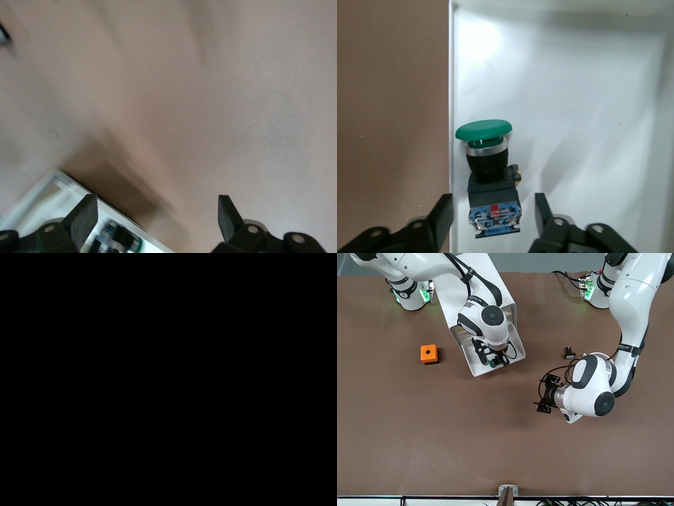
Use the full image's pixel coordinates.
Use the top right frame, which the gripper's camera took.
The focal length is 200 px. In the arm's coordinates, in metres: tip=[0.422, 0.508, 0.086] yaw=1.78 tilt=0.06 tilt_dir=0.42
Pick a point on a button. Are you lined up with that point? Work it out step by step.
Button: at (490, 174)
Spot straight below the gripper: (493, 201)
Gap right in the picture: about -0.001 m
Gap up in the picture: about 0.023 m
Picture right, in the arm's axes = (cos(yaw), sin(yaw)) = (cos(1.78), sin(1.78)) = (-0.208, 0.978)
Picture up, in the arm's axes = (-sin(yaw), cos(yaw)) = (-0.978, -0.208)
Move = gap right * picture right + gap up * picture up = -0.001 * (-0.208, 0.978) + 0.023 * (-0.978, -0.208) = (-0.022, -0.006) m
Goal = tip + move = (0.422, 0.508) + (-0.022, -0.006) = (0.400, 0.502) m
Distance to move = sqrt((-0.022)^2 + (-0.006)^2) = 0.023 m
Lined up (within 0.02 m)? 0.023 >= 0.02, so no
